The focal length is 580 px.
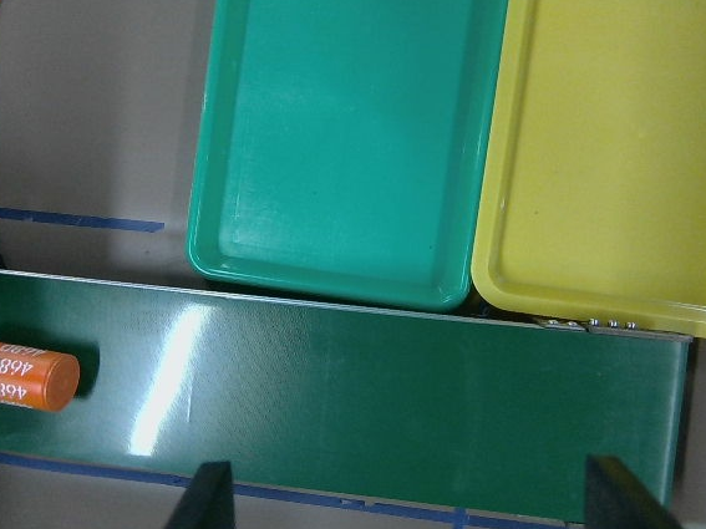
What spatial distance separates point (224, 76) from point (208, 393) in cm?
27.6

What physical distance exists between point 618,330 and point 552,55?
0.24 metres

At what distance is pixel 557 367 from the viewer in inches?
17.56

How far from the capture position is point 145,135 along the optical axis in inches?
21.36

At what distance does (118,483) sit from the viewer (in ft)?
1.83

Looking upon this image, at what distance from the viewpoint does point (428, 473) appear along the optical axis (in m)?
0.46

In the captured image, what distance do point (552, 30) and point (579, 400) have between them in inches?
12.42

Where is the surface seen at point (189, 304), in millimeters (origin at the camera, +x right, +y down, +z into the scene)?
(-131, 32, 469)

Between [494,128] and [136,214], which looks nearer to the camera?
[494,128]

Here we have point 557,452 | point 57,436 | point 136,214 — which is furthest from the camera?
point 136,214

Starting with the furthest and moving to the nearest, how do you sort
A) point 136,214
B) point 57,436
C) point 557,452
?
point 136,214 → point 57,436 → point 557,452

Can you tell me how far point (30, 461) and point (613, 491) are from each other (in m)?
0.59

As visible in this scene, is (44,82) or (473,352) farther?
(44,82)

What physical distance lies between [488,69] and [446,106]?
1.85 inches

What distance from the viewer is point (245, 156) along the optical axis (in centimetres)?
53.0

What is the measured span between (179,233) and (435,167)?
24.4 cm

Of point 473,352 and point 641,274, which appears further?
point 641,274

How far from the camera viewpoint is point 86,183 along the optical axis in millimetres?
550

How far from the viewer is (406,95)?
1.691 ft

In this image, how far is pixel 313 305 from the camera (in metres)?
0.46

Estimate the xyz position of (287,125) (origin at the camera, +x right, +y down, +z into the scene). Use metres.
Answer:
(-0.060, -0.126, 0.526)

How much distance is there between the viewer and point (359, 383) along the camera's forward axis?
0.46m

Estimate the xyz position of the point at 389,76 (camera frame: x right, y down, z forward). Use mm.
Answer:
(32, -168, 516)
